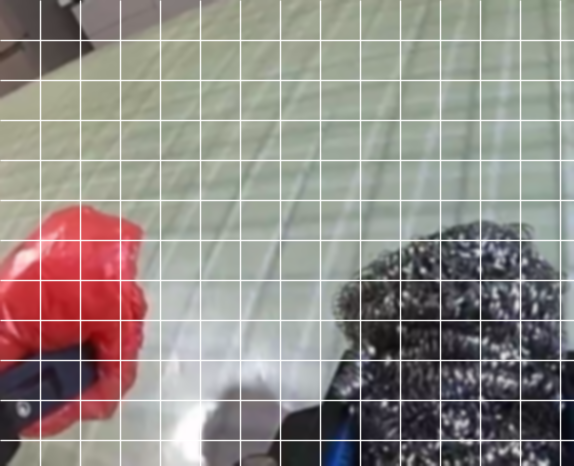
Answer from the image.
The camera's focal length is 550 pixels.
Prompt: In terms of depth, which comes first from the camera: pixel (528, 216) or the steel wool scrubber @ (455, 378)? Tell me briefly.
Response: The steel wool scrubber @ (455, 378) is nearer the lens.

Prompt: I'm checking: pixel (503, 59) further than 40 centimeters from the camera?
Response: no

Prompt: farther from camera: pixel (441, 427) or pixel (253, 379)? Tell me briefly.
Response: Pixel (253, 379) is the more distant one.

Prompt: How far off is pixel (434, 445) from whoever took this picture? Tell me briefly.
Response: Approximately 8.6 centimeters.

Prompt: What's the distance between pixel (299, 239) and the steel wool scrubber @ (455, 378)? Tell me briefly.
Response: My estimate is 18.0 centimeters.

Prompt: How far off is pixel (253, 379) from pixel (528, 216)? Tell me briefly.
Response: Around 13.6 centimeters, point to point.

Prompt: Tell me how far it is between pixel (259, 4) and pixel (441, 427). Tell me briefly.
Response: My estimate is 54.0 centimeters.

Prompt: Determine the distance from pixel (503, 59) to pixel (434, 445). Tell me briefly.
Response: ~27.5 centimeters

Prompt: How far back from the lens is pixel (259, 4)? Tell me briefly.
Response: Approximately 54.9 centimeters.

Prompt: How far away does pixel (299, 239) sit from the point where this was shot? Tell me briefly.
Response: 26.8 centimeters.

